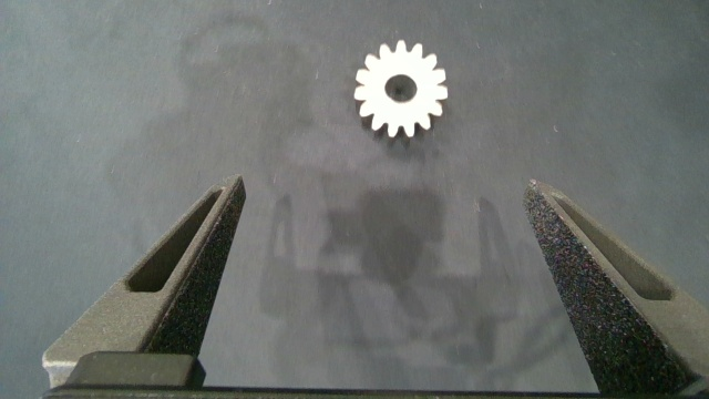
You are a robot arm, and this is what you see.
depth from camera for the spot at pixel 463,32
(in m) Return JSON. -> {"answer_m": 0.186}
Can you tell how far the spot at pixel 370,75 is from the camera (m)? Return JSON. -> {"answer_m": 0.165}
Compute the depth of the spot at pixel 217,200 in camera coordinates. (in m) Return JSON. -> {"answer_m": 0.107}
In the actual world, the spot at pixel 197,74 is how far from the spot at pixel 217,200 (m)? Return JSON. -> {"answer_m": 0.112}
